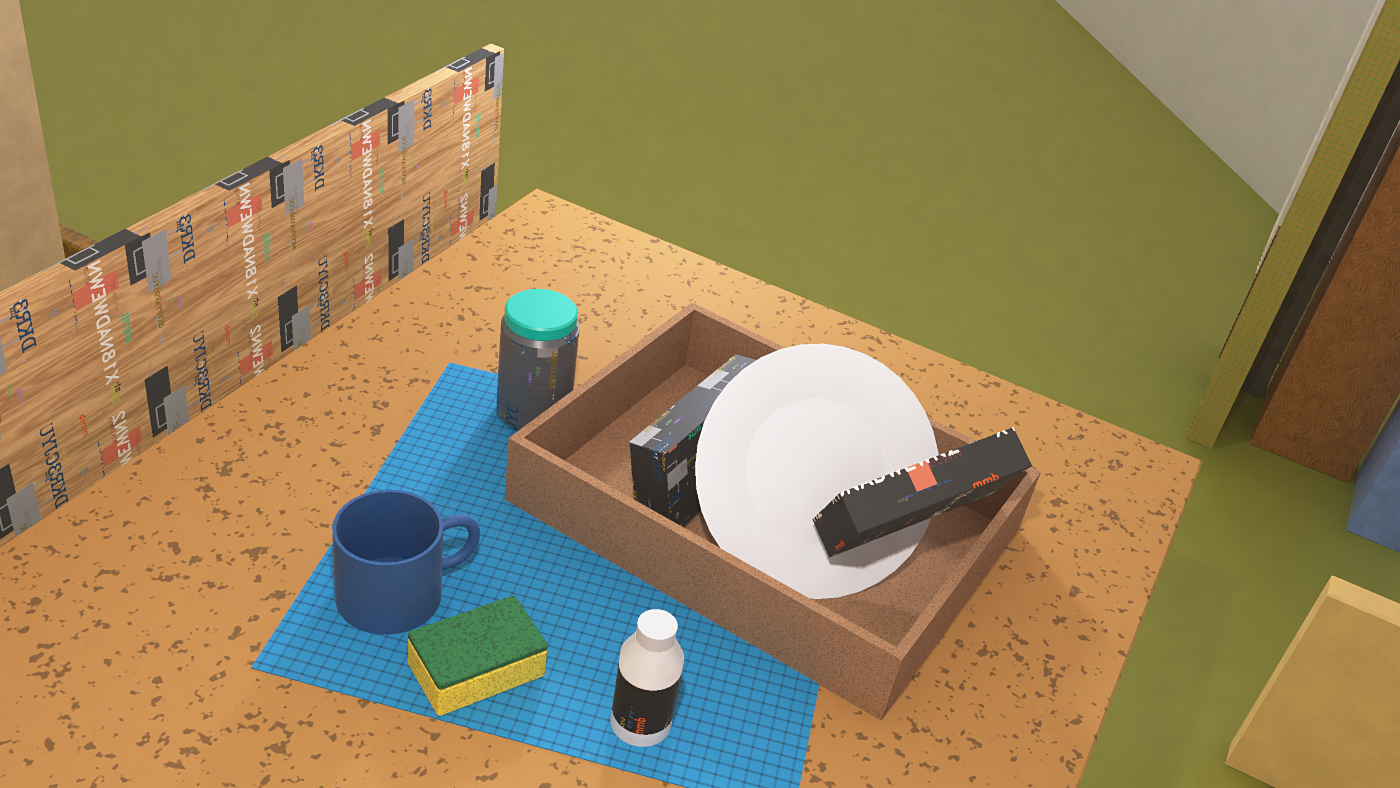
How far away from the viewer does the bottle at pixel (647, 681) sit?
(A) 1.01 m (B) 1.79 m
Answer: (A) 1.01 m
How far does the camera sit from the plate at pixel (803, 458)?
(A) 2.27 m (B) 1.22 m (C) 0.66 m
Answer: (B) 1.22 m
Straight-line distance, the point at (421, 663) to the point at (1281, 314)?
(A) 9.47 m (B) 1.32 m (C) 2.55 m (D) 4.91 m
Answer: (C) 2.55 m
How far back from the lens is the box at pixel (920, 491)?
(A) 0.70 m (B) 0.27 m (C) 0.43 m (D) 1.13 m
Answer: (D) 1.13 m
